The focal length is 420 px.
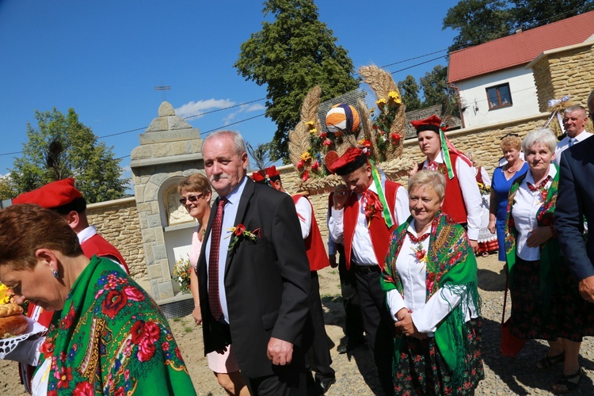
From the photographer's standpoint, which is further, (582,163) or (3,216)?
(582,163)

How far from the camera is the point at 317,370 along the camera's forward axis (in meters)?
3.73

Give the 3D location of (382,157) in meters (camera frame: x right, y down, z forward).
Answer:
(0.93, -0.45, 4.61)

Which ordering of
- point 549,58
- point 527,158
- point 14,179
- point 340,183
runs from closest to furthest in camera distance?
1. point 527,158
2. point 340,183
3. point 549,58
4. point 14,179

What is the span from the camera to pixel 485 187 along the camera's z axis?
6.28 meters

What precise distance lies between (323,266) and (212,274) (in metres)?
1.87

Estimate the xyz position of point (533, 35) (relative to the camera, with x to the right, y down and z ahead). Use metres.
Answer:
(17.01, -11.71, 30.23)

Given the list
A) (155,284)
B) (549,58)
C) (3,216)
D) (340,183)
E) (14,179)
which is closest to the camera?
(3,216)

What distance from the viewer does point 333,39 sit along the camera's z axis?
2427 centimetres

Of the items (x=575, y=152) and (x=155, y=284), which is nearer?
(x=575, y=152)

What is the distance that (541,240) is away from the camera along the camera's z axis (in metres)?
3.12

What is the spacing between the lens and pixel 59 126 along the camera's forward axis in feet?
100.0

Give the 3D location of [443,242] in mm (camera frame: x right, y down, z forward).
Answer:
(884, 269, 2529)

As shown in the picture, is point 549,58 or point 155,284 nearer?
point 155,284

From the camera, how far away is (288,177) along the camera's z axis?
13.7m

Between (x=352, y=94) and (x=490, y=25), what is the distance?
165 ft

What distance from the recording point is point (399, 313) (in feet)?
8.55

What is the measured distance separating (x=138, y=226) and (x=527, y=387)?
1280 cm

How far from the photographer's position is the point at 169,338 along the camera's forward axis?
137cm

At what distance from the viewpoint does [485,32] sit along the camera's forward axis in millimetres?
47094

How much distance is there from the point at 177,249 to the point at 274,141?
17.0m

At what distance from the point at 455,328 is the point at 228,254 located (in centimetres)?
139

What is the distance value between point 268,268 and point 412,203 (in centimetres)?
102
